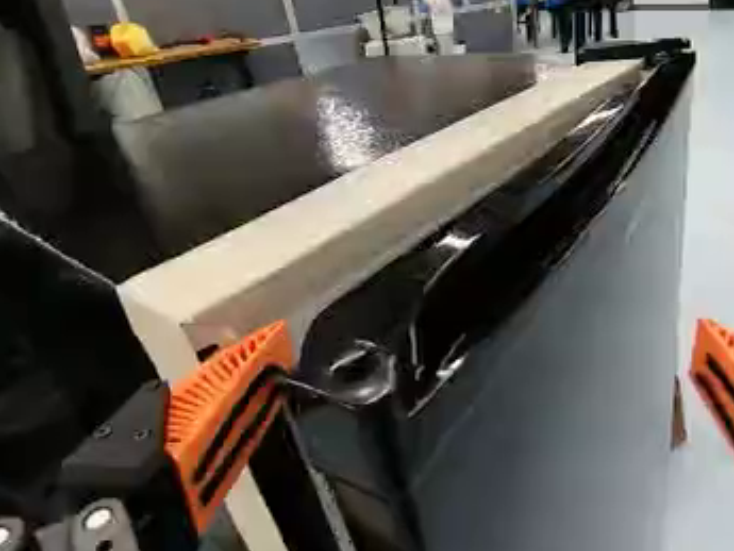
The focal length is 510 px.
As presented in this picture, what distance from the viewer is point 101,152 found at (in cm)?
40.1

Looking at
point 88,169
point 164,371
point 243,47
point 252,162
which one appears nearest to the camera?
point 164,371

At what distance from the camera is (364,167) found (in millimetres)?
260

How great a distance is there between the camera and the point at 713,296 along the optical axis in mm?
1219

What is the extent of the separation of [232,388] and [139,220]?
135mm

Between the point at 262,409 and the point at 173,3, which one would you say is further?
the point at 173,3

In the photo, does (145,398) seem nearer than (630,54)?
Yes

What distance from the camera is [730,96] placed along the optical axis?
102.07 inches

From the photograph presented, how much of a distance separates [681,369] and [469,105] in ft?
3.36

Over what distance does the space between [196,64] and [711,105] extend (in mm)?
2893

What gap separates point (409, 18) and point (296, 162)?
9.459 ft

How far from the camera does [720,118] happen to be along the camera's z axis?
7.646 ft

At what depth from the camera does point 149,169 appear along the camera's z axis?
0.34m

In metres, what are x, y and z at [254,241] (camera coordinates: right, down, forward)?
(-0.040, -0.014, 0.206)

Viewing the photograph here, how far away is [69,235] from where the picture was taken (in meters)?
0.26

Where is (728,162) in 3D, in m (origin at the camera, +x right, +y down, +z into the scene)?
(1.561, -0.481, 1.884)

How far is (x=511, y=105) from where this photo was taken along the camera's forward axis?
1.027 feet

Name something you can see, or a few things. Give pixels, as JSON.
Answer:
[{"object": "glossy black door", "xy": [535, 435]}]
